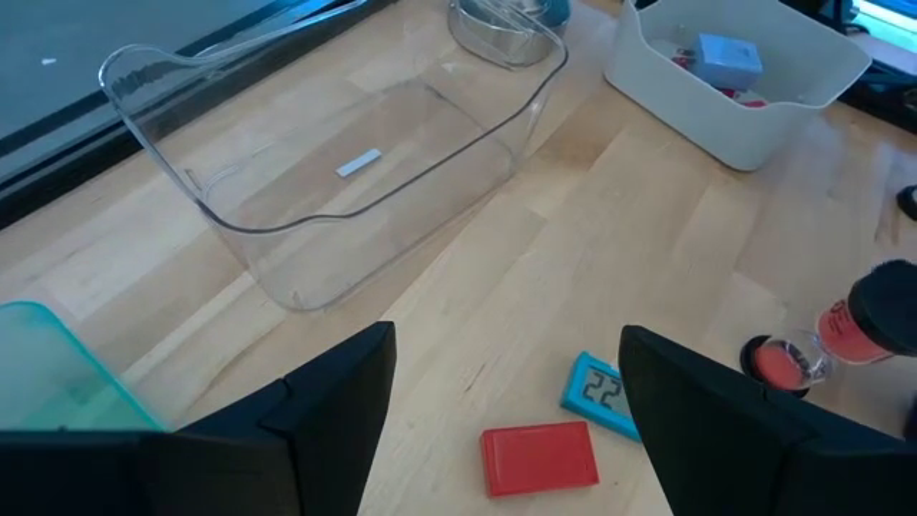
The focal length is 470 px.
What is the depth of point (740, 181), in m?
0.422
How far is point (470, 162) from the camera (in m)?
0.395
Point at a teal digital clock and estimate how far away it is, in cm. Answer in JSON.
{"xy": [602, 394], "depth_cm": 28.7}
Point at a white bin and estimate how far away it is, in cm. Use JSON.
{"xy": [731, 86], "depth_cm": 42.7}
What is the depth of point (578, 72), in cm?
48.1
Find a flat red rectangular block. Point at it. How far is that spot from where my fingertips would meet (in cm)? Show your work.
Where the fingertips would meet: pixel (505, 343), depth: about 11.0 cm
Flat red rectangular block: pixel (540, 459), depth: about 25.8 cm
Ahead = object depth - fingertip depth = 25.8 - 11.0 = 14.8 cm
Right of the fingertips: about 3.4 cm
Down from the fingertips: about 9.1 cm
Straight-line distance = sqrt(ahead^2 + right^2 + down^2) = sqrt(14.8^2 + 3.4^2 + 9.1^2) = 17.7 cm
